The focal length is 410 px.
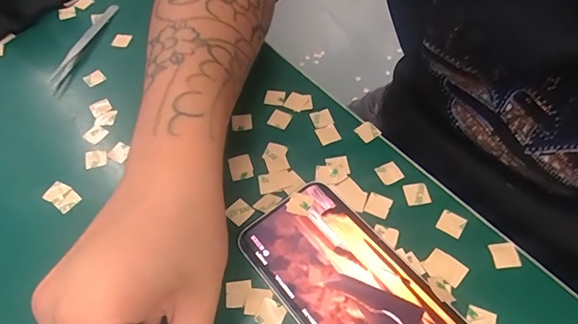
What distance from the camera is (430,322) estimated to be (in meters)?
0.224

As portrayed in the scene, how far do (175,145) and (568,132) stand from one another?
20.7 centimetres

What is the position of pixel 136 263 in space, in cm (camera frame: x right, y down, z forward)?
(-6.2, 4.1, 16.8)

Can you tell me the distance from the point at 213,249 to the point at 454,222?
0.515 feet

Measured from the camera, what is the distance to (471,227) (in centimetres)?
26.3

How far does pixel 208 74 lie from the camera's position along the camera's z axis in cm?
25.2

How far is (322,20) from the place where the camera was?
1.409m

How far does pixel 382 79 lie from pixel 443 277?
1.299 meters

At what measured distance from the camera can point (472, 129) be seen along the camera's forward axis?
28.6cm

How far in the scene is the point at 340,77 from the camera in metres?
1.465

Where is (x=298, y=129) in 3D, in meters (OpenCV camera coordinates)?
(0.008, -0.024, 0.313)

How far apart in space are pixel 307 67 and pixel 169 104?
122.5 cm

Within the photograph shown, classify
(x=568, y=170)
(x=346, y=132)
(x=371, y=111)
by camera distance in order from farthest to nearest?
(x=371, y=111)
(x=346, y=132)
(x=568, y=170)

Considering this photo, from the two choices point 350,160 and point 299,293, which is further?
point 350,160

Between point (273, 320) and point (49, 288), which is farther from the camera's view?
point (273, 320)

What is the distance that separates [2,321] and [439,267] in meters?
0.262

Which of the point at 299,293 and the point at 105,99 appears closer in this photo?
the point at 299,293

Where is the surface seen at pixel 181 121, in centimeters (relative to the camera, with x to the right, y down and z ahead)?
(-5.7, -2.2, 22.2)

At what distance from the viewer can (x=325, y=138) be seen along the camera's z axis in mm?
307

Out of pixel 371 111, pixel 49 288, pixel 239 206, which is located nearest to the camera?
pixel 49 288

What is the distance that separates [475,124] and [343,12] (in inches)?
49.39

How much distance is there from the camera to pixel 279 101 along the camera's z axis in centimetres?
32.9

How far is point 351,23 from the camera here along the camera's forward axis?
1461 mm
